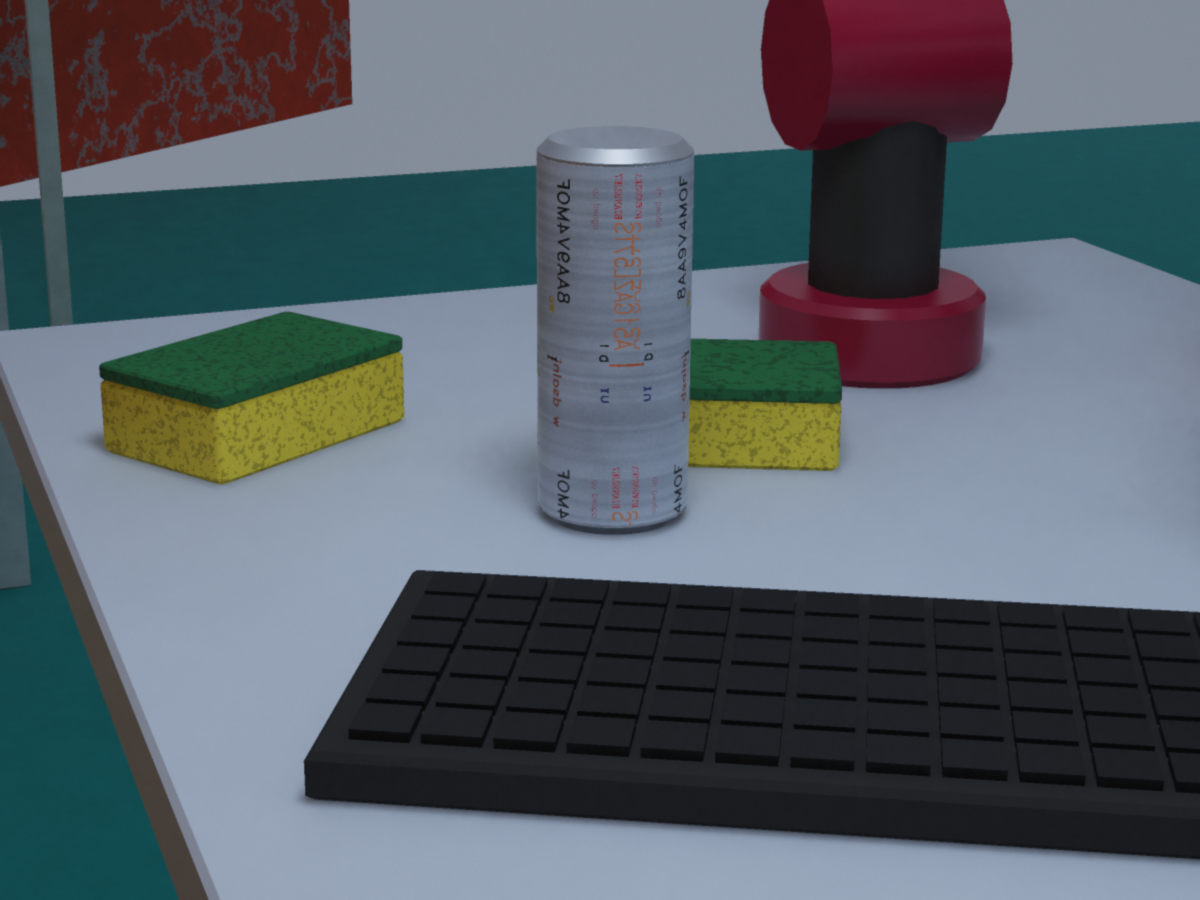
### distance camera the sponge located at 251,395
Report lengths in meters. Round it.
0.77 m

### What's the range from the camera to the can located at 613,326? Report lengths in meters. Round it.
0.70 m

### How far away from the viewer does the surface at 846,175 sit? Report lengths in meters. Round it.
0.89 m

### The surface at 842,297 — depth? Report lengths in meters. Round it.
0.90 m

### Give me the depth of the surface at 661,470. Report lengths in meters. Round it.
0.72 m

### I'd like to know which is nearer the camera: the surface at 529,310 or the surface at 346,522.
the surface at 346,522

### Is the camera more than 1 m away from the surface at 291,832?
no

